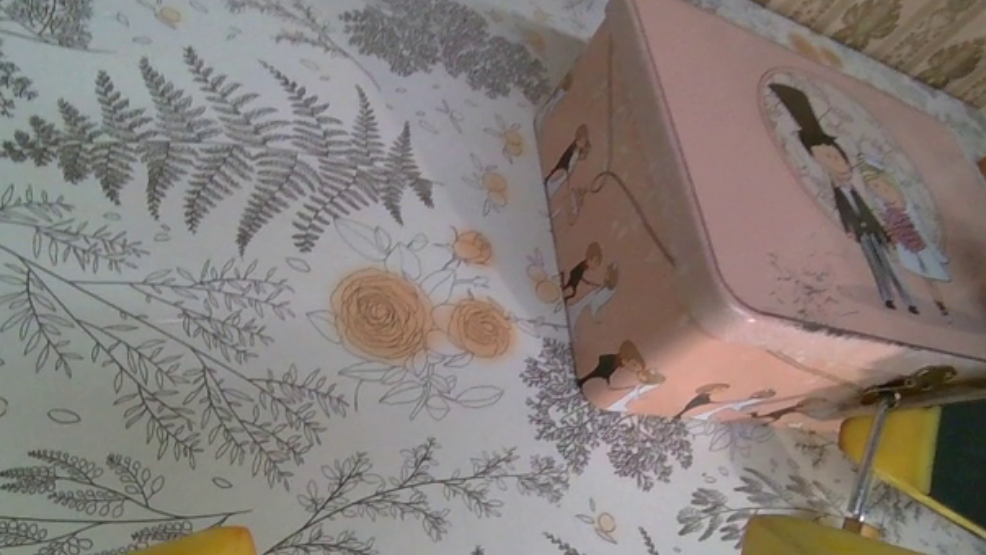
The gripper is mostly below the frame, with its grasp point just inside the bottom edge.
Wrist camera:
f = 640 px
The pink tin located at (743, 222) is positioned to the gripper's right.
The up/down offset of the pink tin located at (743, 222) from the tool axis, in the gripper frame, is 0.5 centimeters up.
